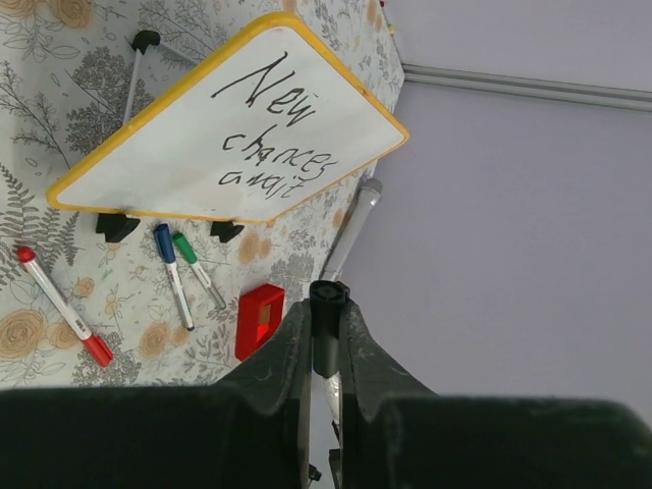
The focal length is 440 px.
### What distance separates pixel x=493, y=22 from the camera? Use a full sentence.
The estimated depth of pixel x=493, y=22 from the camera is 74.2 centimeters.

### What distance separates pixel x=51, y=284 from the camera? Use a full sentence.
The estimated depth of pixel x=51, y=284 from the camera is 32.9 centimeters.

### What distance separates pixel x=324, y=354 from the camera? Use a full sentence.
The estimated depth of pixel x=324, y=354 from the camera is 13.1 centimeters.

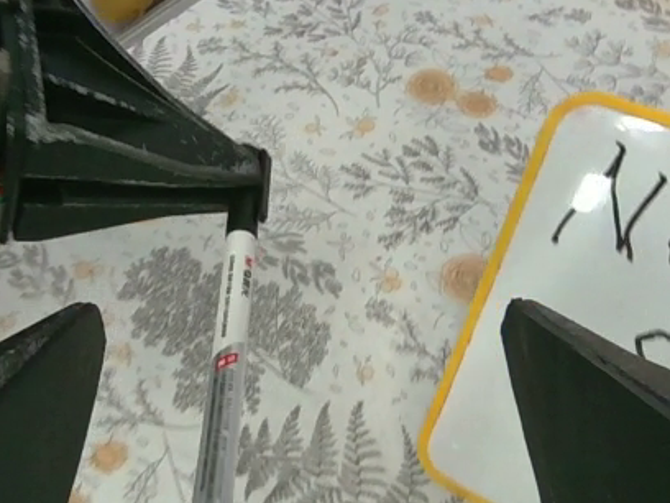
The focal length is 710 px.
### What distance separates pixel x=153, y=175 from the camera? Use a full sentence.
The estimated depth of pixel x=153, y=175 from the camera is 22.8 centimeters.

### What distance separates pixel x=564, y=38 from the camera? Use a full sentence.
The estimated depth of pixel x=564, y=38 from the camera is 59.1 centimeters.

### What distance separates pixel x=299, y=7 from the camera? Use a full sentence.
The estimated depth of pixel x=299, y=7 from the camera is 64.2 centimeters.

